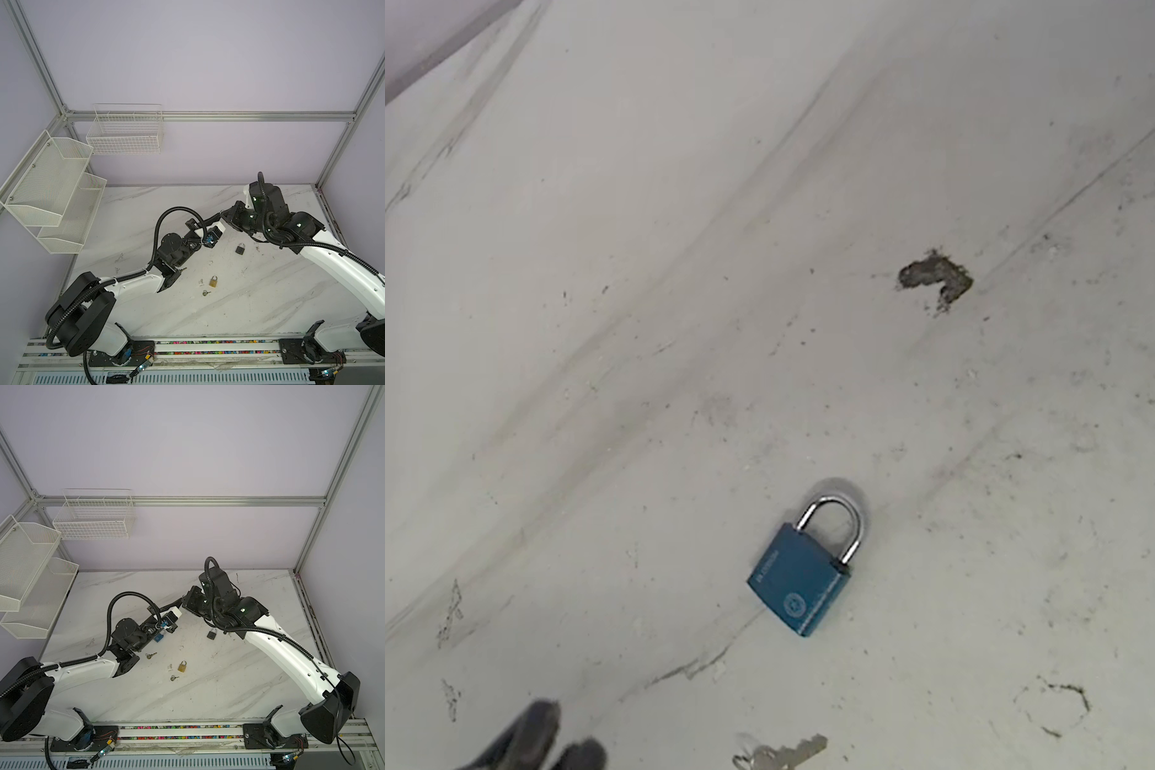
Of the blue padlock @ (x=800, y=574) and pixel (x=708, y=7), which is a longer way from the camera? Pixel (x=708, y=7)
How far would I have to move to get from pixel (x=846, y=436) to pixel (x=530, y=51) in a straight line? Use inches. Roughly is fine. 14 in
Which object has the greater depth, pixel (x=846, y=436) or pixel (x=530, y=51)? Pixel (x=530, y=51)
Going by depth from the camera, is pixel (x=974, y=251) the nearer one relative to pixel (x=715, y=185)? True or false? True
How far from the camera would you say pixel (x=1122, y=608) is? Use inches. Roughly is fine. 14 in
